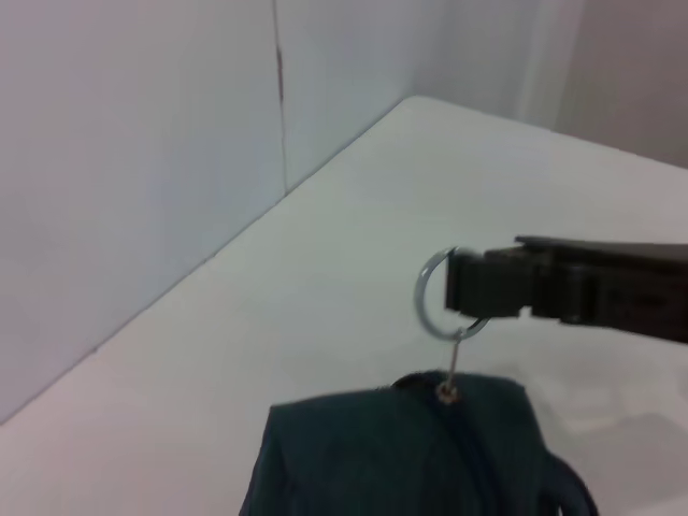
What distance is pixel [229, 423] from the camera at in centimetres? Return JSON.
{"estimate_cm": 42.7}
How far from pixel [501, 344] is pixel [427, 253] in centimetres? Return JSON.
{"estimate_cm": 11.2}
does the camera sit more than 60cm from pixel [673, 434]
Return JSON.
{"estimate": false}
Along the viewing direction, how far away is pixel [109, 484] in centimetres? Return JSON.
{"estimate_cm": 39.3}
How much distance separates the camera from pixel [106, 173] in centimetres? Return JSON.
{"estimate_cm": 41.0}
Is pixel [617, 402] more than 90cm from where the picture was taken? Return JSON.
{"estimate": false}
